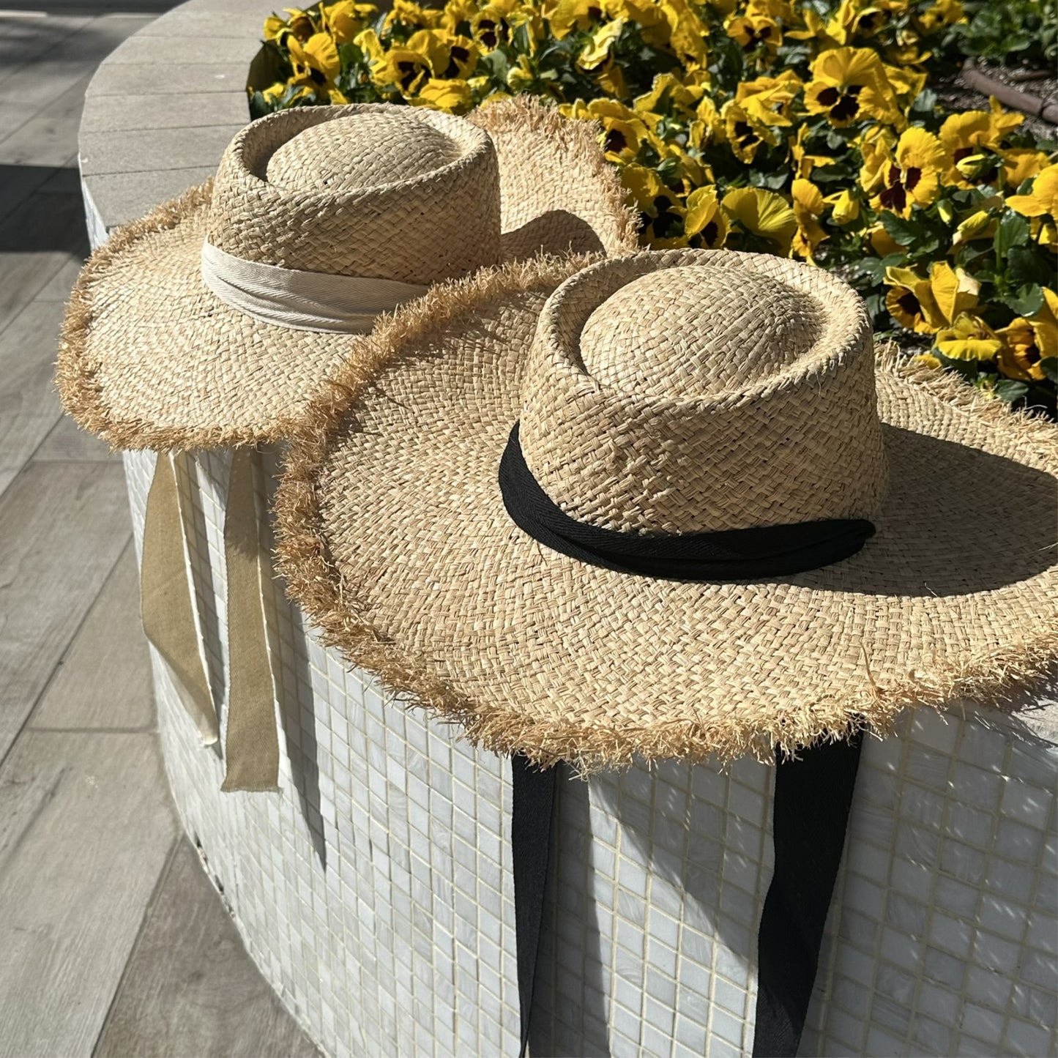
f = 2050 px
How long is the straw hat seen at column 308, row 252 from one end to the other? 365 mm
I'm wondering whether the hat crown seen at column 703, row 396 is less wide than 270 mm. yes
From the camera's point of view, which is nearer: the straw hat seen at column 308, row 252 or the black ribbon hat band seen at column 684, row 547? the black ribbon hat band
